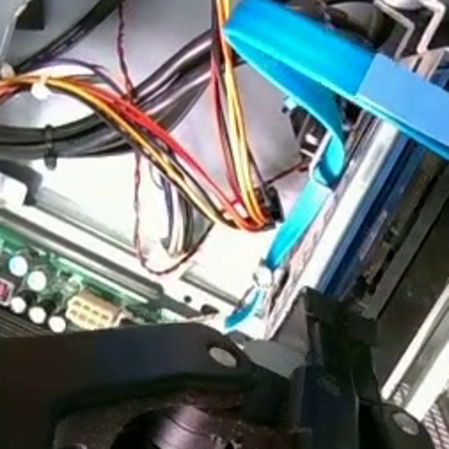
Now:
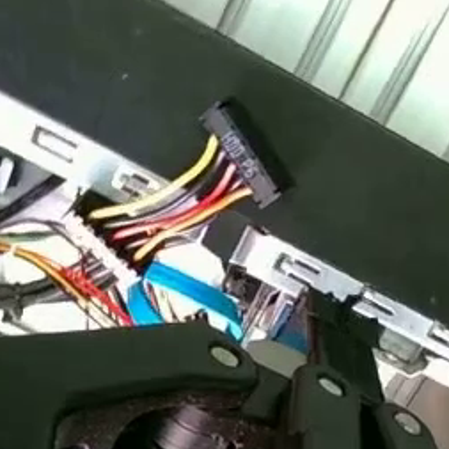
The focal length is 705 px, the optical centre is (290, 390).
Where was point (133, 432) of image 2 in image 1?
on the gripper
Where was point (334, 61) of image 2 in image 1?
out of view
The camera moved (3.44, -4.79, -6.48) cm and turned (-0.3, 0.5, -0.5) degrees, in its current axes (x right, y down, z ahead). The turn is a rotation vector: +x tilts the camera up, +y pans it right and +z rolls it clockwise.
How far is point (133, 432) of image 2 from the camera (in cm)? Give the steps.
Same point in image 1: it moves with the camera, so can't triangulate
Depth by eye ≈ 11.0 cm
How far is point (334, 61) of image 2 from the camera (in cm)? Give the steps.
Same point in image 1: out of view, so can't triangulate
Depth by eye ≈ 32.4 cm
